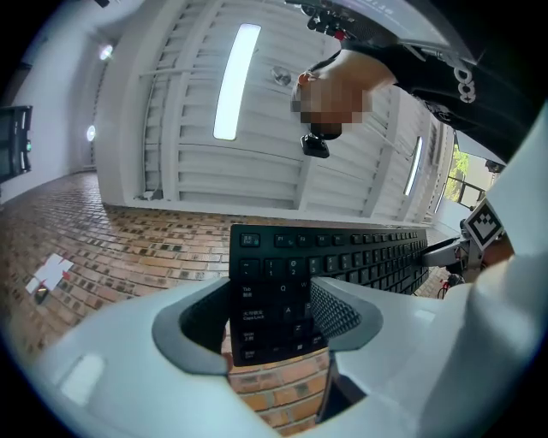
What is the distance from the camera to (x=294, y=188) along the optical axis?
1668 millimetres

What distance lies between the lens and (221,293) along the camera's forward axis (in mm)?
76

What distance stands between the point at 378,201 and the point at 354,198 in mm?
491

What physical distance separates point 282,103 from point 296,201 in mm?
1197

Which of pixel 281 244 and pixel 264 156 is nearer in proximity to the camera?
pixel 281 244

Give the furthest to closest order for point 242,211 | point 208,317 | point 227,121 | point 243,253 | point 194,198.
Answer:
point 194,198, point 242,211, point 227,121, point 243,253, point 208,317

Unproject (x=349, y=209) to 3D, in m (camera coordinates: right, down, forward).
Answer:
(1.335, -0.128, 2.064)

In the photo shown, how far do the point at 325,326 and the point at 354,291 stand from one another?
0.114ft

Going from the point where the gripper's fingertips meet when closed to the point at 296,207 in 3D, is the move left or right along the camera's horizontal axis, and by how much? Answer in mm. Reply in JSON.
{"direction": "right", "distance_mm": 296}

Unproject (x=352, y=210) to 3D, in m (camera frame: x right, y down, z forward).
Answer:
(1.410, -0.100, 2.097)

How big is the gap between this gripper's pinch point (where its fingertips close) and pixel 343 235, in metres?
0.071

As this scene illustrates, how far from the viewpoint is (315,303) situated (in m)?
0.088

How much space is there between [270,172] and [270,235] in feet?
4.918

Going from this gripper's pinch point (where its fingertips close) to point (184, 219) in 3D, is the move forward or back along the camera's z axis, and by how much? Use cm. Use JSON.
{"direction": "forward", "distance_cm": 77.8}

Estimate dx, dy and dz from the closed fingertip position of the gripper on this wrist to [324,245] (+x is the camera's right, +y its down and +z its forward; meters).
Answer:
(0.039, -0.027, 0.001)

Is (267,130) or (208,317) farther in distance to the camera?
(267,130)

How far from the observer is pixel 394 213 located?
2.517 meters

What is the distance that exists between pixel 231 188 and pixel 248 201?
261 mm

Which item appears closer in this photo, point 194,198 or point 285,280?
point 285,280

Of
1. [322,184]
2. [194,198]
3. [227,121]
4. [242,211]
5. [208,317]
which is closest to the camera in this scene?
[208,317]

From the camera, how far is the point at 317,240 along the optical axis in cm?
11.0

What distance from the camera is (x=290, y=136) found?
1.366m

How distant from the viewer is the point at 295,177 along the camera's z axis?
160.3cm

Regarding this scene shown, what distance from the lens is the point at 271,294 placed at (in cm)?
9.3

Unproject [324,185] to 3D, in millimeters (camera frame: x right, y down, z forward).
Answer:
(736, -446, 1742)

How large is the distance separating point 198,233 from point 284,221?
736 mm

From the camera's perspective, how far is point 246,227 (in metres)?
0.101
